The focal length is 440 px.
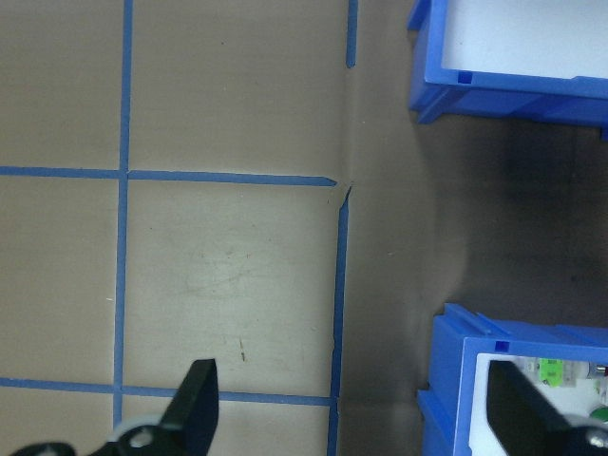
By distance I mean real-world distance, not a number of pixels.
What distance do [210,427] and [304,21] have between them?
17.02 inches

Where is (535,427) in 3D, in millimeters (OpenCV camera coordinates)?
(56, 49, 107)

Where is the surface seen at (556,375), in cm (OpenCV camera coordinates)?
(22.7, 13.5, 40.2)

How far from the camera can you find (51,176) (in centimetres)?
47.8

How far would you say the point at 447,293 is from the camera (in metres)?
0.462

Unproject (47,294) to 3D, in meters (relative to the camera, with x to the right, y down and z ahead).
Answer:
(-0.286, 0.072, 0.481)

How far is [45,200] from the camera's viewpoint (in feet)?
1.570

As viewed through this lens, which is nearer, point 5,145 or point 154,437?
point 154,437

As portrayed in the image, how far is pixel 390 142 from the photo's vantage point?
0.461 m

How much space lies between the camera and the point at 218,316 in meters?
0.473

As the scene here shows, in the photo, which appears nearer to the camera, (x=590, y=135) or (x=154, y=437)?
(x=154, y=437)

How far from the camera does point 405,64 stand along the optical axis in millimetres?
459

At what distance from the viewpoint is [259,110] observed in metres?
0.467

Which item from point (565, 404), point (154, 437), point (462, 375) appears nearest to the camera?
point (154, 437)

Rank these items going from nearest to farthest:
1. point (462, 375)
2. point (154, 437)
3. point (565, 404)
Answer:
1. point (154, 437)
2. point (462, 375)
3. point (565, 404)

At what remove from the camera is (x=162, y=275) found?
18.69 inches

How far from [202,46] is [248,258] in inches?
9.14

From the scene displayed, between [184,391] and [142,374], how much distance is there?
402mm

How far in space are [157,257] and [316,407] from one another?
23.5 cm

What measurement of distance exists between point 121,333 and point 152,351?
0.130ft

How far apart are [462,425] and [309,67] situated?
0.363m

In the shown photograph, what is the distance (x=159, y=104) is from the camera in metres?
0.471
